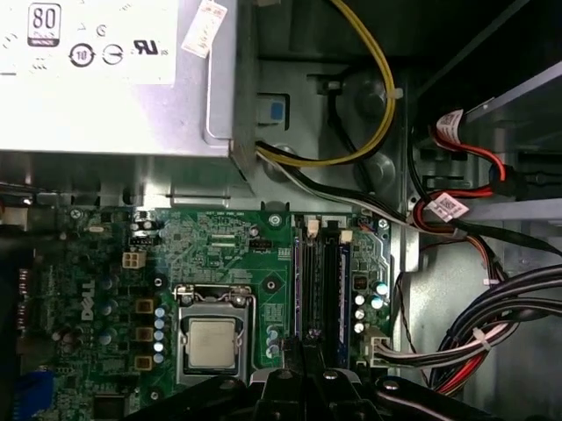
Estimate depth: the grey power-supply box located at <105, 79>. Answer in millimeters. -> It's roughly 93 mm from the lens.
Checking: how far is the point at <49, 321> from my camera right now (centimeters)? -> Roughly 23 cm from the viewpoint.
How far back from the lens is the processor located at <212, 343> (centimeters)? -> Around 23 cm.
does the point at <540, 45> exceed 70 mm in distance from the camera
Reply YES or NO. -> YES
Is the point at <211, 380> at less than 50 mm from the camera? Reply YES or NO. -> NO
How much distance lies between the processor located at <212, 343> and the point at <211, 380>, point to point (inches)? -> roughly 5 in
